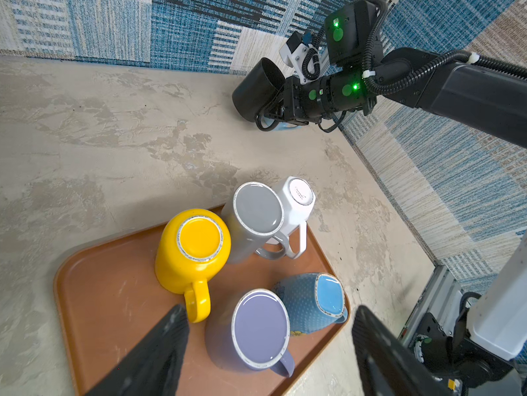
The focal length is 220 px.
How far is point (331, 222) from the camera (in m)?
0.519
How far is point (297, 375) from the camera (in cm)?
31.8
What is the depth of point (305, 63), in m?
0.381
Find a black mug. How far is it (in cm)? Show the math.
Location: (258, 91)
Edges: (239, 113), (276, 65)
Apparent size = sqrt((276 - 239)^2 + (113 - 65)^2) = 61 px
Actual size: about 12.9 cm
Distance = focal length * actual size / apparent size = 220 * 12.9 / 61 = 46.5 cm
